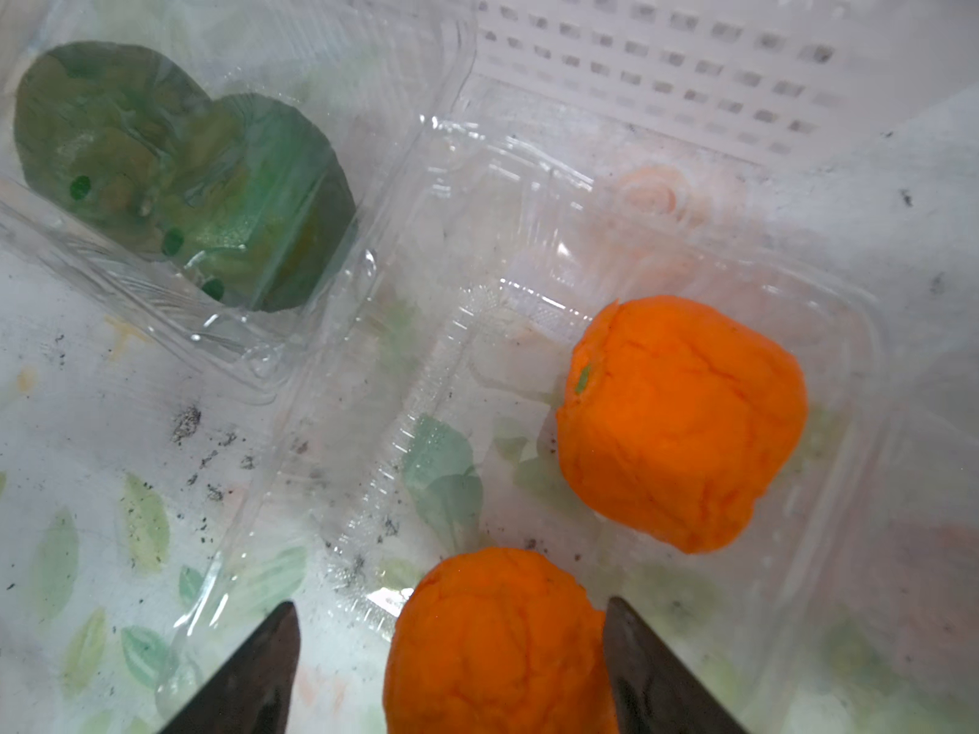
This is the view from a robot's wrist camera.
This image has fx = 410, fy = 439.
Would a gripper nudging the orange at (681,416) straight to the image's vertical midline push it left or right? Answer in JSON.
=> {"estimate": "left"}
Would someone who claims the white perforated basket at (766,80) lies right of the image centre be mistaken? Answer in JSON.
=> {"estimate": "no"}
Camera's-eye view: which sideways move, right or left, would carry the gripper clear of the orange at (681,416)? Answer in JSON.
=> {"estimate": "left"}
